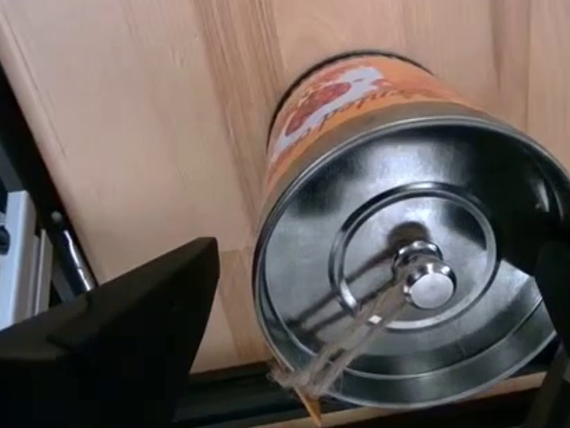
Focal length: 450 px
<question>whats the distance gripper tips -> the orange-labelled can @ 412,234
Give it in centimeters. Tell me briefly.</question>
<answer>It's 1.1 cm.</answer>
